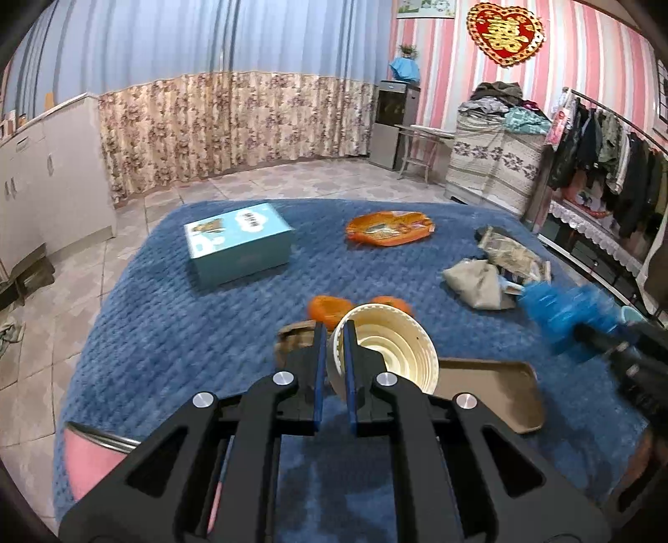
Between the blue rug seen at (175, 326) and the cream paper bowl seen at (393, 351), the distance is 0.19 m.
Between the blue rug seen at (175, 326) and the cream paper bowl seen at (393, 351), the object deeper in the scene is the blue rug.
Of the spot at (383, 127) and the spot at (135, 187), the shallower in depth is the spot at (135, 187).
Relative to the camera, the spot at (447, 189) sits at a depth of 2.12 m.
The estimated distance from the spot at (447, 189) to the spot at (383, 127) is 1.07 m.
Seen from the camera, the spot at (350, 172) lies at a depth of 2.45 m.
In this image, the depth of the spot at (298, 364) is roughly 0.09 m.
